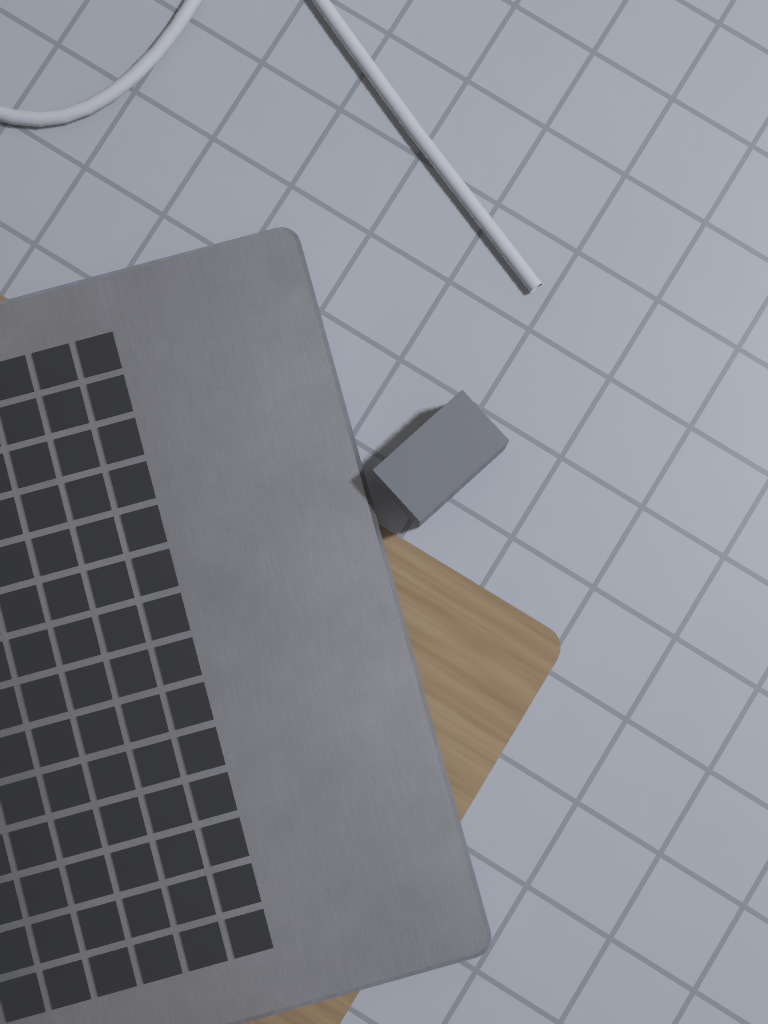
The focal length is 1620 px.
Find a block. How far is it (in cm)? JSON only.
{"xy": [440, 458], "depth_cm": 66.3}
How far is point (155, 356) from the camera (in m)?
0.682
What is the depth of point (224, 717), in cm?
66.6
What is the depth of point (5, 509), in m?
0.674
